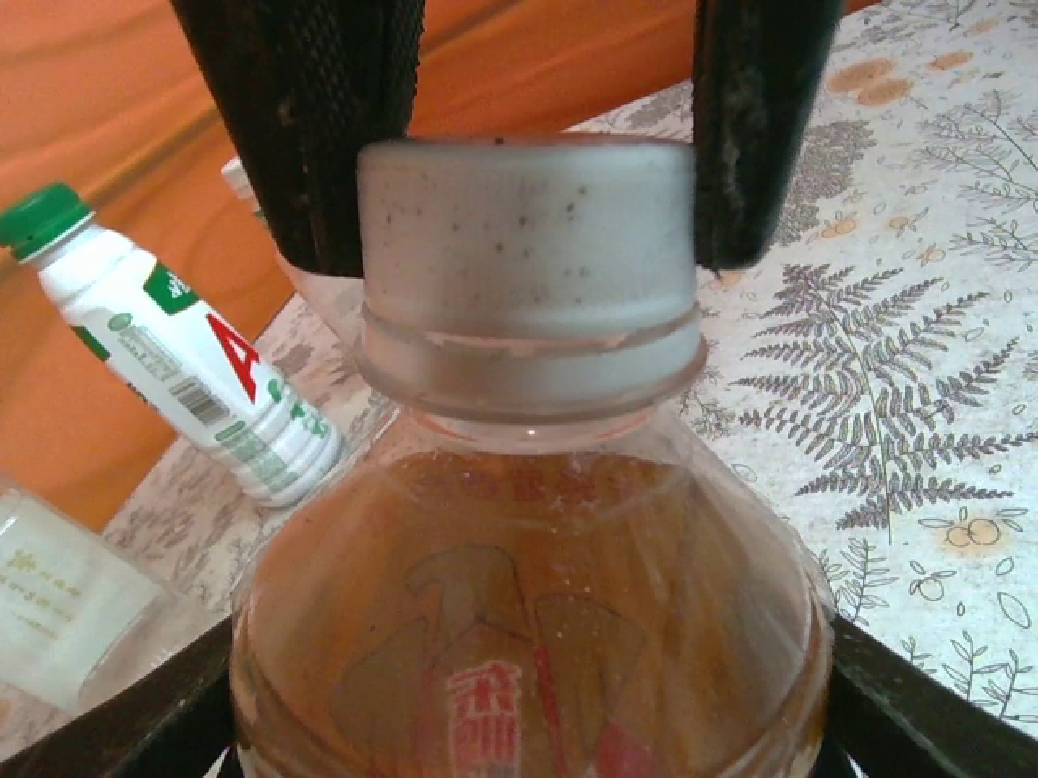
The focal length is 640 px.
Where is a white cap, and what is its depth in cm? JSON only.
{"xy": [531, 263], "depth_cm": 5.1}
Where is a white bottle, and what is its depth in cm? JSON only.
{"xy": [138, 316], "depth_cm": 30.6}
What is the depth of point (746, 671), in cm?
6.0
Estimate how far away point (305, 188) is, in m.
0.062
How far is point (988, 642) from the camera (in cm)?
16.4
